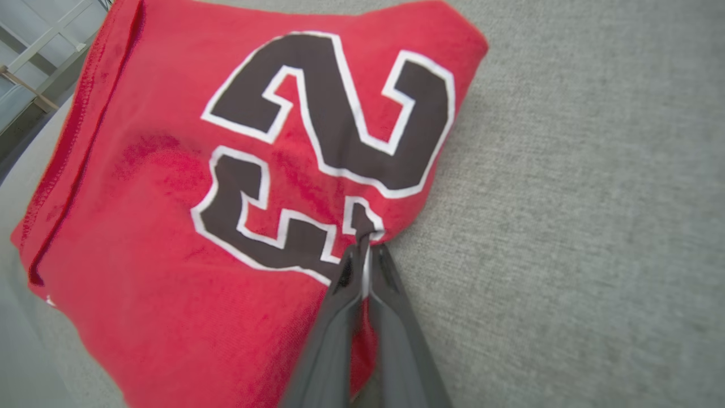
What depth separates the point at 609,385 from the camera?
6.3 cm

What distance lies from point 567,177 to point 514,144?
20 millimetres

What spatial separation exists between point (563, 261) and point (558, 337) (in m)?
0.020

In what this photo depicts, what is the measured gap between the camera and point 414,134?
0.278ft

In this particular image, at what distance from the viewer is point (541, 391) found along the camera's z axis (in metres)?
0.068

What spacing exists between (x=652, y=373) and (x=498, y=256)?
0.141 feet

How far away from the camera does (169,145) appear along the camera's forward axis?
0.394 feet

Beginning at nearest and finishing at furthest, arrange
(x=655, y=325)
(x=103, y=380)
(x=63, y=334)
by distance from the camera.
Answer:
1. (x=655, y=325)
2. (x=103, y=380)
3. (x=63, y=334)

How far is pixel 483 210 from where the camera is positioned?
9.0cm

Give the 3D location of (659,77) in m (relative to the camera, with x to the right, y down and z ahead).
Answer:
(0.099, -0.049, 0.087)

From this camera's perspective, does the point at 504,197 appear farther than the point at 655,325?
Yes

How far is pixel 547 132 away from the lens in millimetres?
93

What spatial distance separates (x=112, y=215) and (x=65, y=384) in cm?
8.5

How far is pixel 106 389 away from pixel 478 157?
0.181m

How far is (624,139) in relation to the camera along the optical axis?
0.271ft

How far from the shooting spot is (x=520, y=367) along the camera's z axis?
0.234ft

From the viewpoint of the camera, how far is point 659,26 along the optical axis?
96 millimetres

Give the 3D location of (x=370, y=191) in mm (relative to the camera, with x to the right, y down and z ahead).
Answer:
(3, -11, 88)

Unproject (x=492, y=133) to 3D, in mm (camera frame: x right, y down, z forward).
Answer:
(47, -33, 100)

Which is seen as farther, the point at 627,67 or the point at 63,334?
the point at 63,334

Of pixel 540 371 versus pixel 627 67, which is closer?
pixel 540 371

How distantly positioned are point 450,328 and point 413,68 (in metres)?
0.078

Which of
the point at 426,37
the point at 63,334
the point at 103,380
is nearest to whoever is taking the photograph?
the point at 426,37
